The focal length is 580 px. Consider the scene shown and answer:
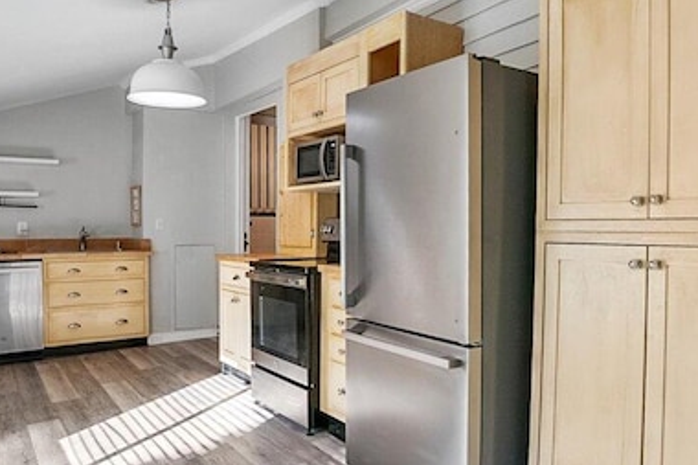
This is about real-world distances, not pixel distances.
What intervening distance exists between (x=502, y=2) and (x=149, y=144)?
13.5 ft

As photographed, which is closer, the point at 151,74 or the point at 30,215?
the point at 151,74

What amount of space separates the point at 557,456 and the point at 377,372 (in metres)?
0.80

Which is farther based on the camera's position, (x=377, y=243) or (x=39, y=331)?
(x=39, y=331)

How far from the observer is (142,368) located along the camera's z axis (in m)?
4.95

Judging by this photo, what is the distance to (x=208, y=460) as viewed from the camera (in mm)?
3061

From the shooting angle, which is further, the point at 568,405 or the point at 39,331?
the point at 39,331

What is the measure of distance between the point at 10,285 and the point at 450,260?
14.6 feet

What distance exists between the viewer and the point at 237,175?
609 cm

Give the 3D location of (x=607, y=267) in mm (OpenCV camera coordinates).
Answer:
(855, 114, 1909)

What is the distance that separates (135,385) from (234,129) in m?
2.81

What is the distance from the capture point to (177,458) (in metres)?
3.09

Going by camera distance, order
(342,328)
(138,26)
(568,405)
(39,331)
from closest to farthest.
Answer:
(568,405), (342,328), (138,26), (39,331)

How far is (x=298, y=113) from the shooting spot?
3708 mm

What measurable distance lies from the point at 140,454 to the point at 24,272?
2.81 meters

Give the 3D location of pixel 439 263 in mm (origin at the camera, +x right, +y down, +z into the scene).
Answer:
(347, 116, 2205)

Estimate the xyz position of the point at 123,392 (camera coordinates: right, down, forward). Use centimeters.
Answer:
(-162, 115, 427)

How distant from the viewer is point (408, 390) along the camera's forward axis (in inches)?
93.6

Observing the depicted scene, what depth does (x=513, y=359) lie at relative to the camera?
89.2 inches

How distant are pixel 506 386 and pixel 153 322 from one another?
4430 mm

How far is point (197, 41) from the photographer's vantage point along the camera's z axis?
16.2 feet

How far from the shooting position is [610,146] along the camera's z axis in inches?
74.3

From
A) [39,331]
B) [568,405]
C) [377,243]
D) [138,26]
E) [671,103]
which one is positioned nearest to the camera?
[671,103]
